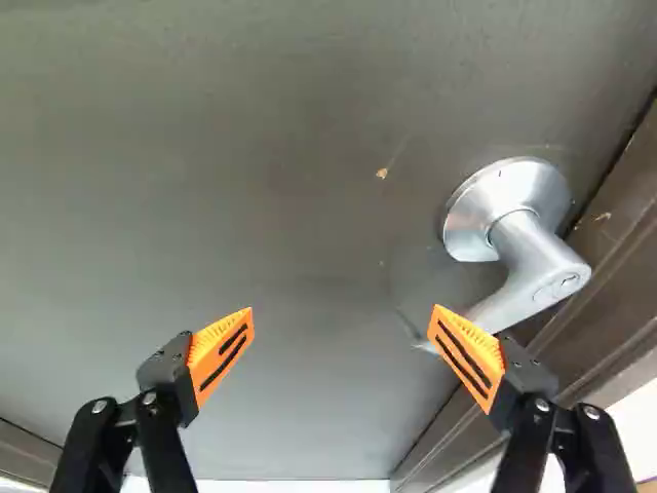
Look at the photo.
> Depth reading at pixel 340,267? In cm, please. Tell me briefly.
Roughly 21 centimeters from the viewpoint.
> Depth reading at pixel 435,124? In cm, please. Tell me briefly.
Roughly 15 centimeters from the viewpoint.
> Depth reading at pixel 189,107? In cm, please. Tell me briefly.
Roughly 14 centimeters from the viewpoint.
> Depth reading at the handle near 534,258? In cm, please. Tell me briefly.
Roughly 13 centimeters from the viewpoint.
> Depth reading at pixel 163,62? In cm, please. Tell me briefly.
Roughly 13 centimeters from the viewpoint.
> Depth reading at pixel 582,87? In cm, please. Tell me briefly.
Roughly 14 centimeters from the viewpoint.
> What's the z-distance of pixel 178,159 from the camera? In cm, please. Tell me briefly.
It's 16 centimeters away.
